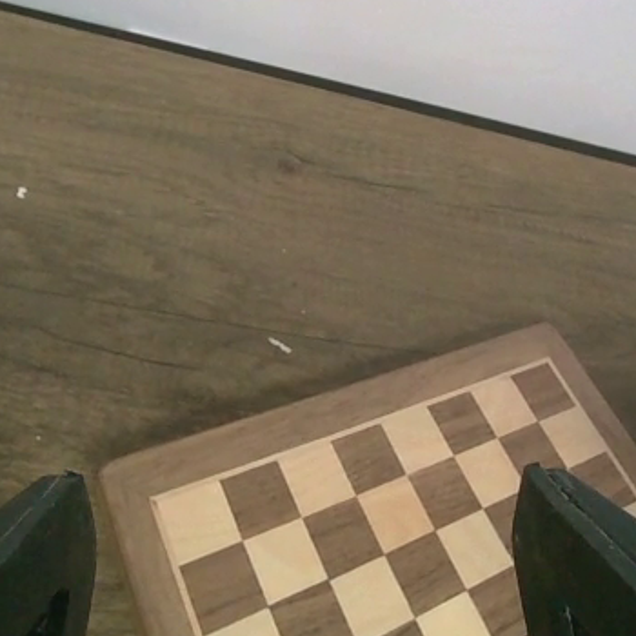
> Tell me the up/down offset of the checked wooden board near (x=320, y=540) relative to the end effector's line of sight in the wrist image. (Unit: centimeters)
down by 18.9 cm
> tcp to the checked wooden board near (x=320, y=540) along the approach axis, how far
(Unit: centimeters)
17.4 cm
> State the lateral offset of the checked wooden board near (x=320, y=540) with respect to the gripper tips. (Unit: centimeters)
right by 0.8 cm
